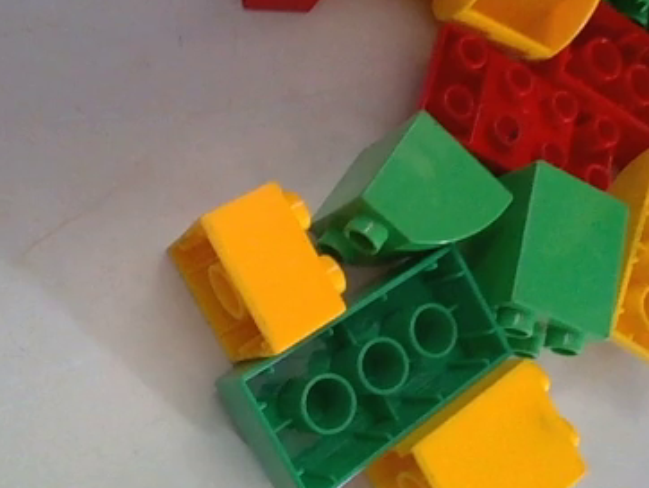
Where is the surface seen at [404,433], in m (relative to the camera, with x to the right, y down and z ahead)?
(0.018, 0.042, 0.156)

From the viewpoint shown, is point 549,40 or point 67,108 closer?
point 67,108

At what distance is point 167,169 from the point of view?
0.561ft

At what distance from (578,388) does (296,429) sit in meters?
0.097

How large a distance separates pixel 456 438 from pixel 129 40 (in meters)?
0.121

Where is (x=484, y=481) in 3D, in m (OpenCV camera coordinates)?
(0.036, 0.053, 0.154)

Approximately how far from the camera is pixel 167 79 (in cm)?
17.6

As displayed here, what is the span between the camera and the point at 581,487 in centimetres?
20.2

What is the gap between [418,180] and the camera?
0.532 feet

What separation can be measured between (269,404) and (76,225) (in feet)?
0.195

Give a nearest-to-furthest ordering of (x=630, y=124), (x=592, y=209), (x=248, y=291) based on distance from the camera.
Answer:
1. (x=248, y=291)
2. (x=592, y=209)
3. (x=630, y=124)

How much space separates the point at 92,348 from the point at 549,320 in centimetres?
10.8

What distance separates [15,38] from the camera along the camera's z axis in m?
0.162

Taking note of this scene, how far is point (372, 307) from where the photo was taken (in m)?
0.166

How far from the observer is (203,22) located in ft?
0.599

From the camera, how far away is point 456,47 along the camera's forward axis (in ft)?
0.611

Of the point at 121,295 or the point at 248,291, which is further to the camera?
the point at 121,295

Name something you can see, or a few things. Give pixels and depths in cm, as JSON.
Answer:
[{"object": "upturned green brick", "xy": [366, 372], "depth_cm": 16.4}, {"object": "orange brick", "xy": [483, 461], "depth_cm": 15.5}]
